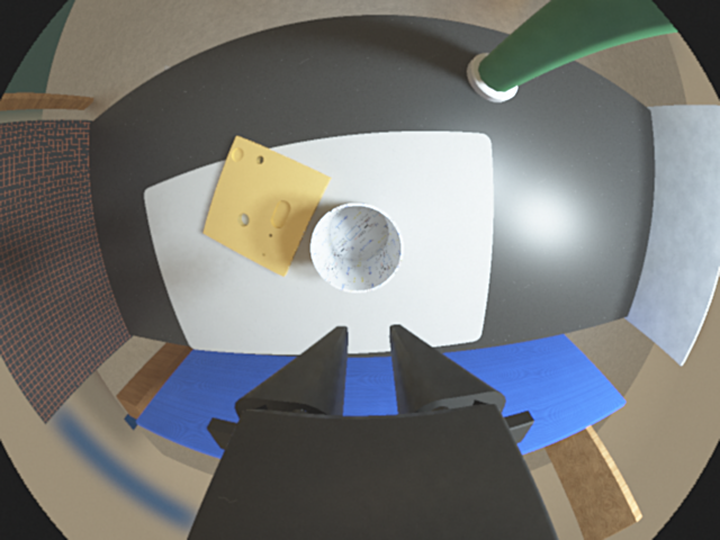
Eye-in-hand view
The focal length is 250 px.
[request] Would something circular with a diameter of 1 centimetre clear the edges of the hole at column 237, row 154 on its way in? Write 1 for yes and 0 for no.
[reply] 1
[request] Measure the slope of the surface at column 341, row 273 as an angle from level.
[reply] 86 deg
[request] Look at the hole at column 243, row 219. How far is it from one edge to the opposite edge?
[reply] 2 centimetres
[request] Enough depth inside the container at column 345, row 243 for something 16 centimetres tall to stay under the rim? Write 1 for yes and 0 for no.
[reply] 0
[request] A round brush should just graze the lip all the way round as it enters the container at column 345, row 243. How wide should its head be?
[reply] 11 centimetres
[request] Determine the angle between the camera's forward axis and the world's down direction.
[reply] 20 deg
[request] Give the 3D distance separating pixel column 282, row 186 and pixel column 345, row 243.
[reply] 14 centimetres
